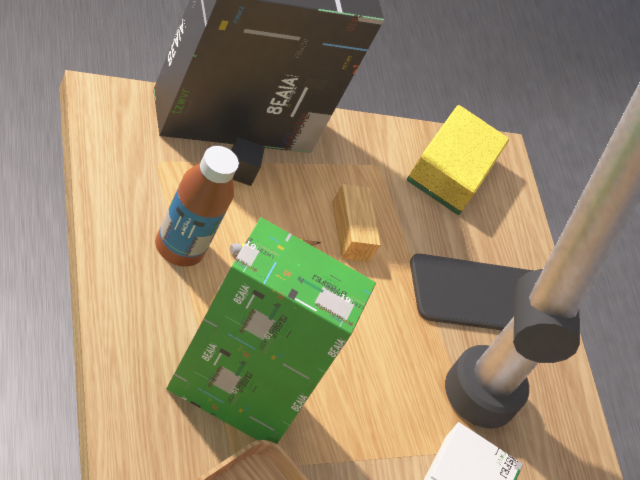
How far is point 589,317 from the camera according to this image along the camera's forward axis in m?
2.539

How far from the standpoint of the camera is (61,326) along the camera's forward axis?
7.011 ft

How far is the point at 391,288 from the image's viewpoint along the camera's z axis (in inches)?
54.29

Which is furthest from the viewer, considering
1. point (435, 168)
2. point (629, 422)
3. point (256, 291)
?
point (629, 422)

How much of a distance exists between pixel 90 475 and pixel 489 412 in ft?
1.195

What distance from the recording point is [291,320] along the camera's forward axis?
1105 millimetres

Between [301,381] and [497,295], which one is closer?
[301,381]

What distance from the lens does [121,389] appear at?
1.205 metres

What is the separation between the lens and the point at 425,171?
1.454 meters

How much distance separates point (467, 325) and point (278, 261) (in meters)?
0.331

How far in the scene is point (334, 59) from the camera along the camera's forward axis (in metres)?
1.341

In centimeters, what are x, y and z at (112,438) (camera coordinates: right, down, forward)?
(-16.8, 16.1, 117.4)

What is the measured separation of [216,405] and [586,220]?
0.341 m

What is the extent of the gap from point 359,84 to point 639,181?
64.43 inches

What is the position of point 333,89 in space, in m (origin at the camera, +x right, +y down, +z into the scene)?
(0.013, -0.142, 1.375)

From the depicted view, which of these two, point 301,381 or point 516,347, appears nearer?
point 301,381

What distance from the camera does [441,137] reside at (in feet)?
4.828

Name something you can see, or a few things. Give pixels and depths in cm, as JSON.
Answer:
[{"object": "block", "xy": [356, 223], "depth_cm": 137.4}, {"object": "cube", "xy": [247, 160], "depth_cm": 137.2}]
